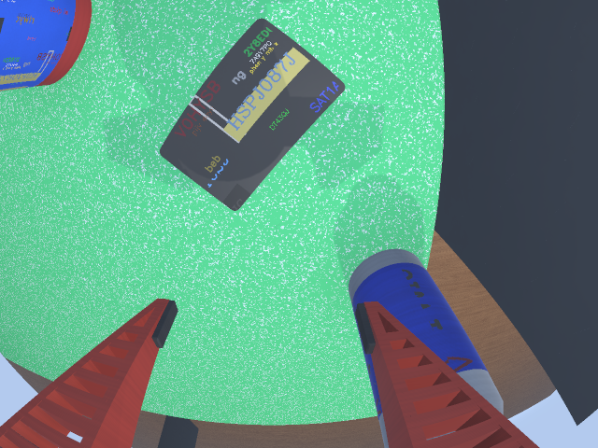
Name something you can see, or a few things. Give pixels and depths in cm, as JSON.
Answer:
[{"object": "card", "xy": [249, 113], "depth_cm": 11.8}]

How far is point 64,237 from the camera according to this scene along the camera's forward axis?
146 millimetres

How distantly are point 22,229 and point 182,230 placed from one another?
170mm

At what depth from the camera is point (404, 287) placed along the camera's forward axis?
4.80 inches

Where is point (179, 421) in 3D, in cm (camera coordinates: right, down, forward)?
(-97.9, 162.4, 162.7)

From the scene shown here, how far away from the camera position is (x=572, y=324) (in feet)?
0.71

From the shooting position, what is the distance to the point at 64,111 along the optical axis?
10.8cm

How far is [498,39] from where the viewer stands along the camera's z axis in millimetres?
294

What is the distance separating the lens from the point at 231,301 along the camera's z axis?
6.68 inches

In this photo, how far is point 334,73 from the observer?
0.363ft

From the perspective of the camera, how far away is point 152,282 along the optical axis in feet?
0.53

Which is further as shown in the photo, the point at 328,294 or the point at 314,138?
the point at 328,294

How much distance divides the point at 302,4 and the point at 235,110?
0.06 meters

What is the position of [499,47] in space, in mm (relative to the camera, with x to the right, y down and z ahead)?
(349, -308, 300)

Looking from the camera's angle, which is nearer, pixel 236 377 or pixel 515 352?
pixel 236 377

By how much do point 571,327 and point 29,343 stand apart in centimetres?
79.3

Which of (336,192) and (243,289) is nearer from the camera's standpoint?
(336,192)

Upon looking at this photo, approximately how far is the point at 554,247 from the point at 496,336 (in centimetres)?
163.6
